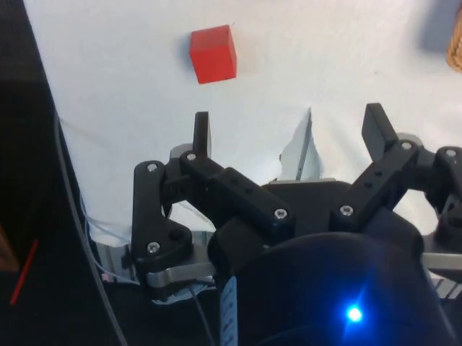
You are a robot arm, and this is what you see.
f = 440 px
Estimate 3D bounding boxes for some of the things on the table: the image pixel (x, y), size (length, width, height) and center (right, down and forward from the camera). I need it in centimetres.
- red cube: [212, 53]; [5.2, 4.9, 5.8]; [-1.9, -15.2, 55.6] cm

